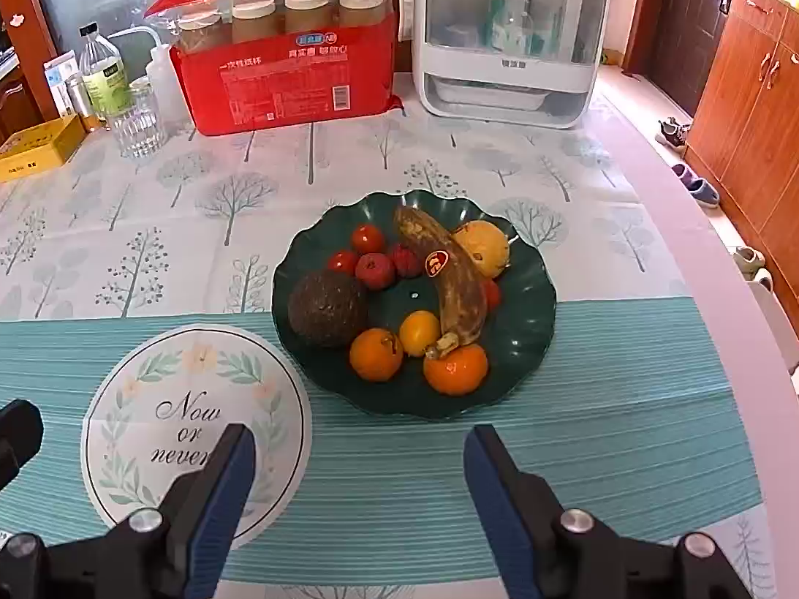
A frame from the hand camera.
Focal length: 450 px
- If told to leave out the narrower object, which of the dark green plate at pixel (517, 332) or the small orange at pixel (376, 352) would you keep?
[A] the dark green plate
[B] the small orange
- A
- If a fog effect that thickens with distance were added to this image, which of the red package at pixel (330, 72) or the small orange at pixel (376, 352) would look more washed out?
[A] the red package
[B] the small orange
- A
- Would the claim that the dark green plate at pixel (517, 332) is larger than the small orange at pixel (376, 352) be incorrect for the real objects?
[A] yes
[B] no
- B
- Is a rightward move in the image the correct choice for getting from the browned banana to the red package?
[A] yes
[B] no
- B
